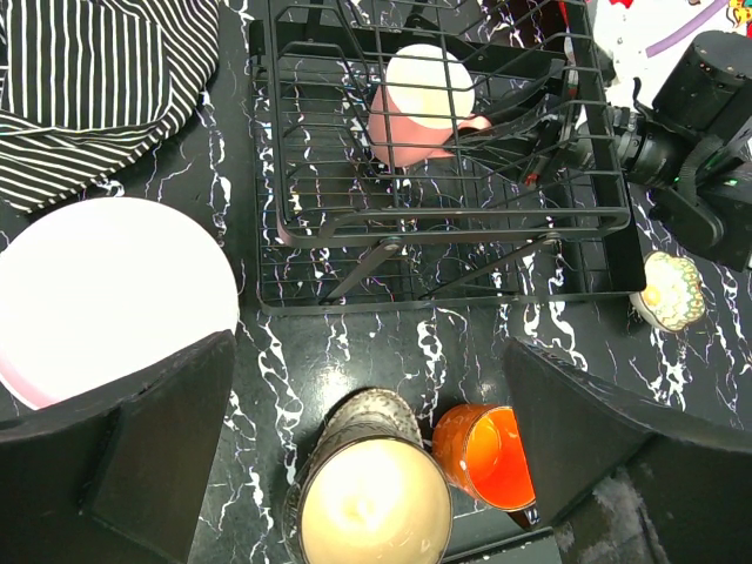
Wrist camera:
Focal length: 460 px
Prompt: Please report the left/right offset of the small orange cup @ (488, 451) from the gripper. Report lengths in cm.
Response: right by 11.4 cm

Prompt: Right or left: which way to slide the gripper toward the pink round plate @ (107, 295)?
Response: left

Prompt: What is the remaining forward travel for the fingers to reach the brownish bowl @ (370, 507) in cm?
Response: 3.6 cm

Prompt: how much left or right till im lined up with the brownish bowl @ (370, 507)
Report lengths in cm.
Response: left by 0.5 cm

Prompt: After a 21 cm push forward along its pointing axis, is the end effector still shy of the small orange cup @ (488, 451)?
Response: nope

Prompt: Measure the sideways offset of the striped black-white cloth @ (95, 82) from the jaws. Report lengths in cm.
Response: left by 24.9 cm

